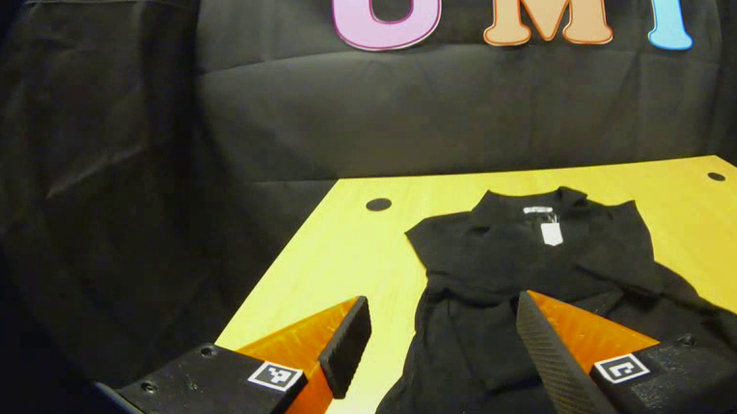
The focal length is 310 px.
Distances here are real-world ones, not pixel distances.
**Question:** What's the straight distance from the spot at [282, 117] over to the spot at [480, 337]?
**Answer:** Estimated: 68.5 cm.

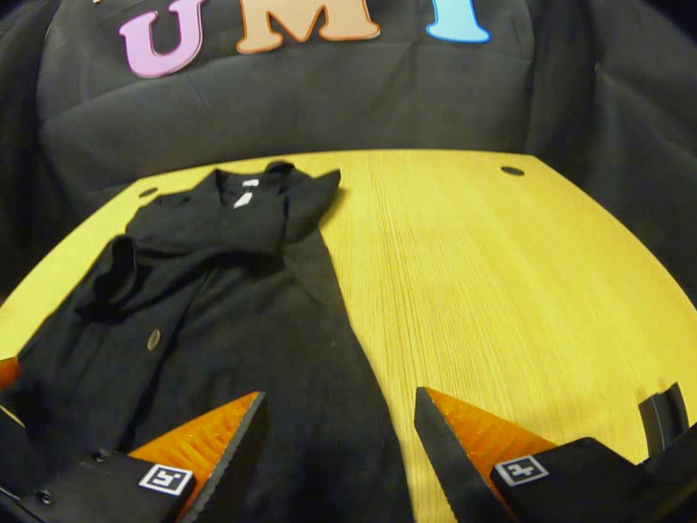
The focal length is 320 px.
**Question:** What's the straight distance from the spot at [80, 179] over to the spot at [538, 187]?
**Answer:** Estimated: 137.9 cm.

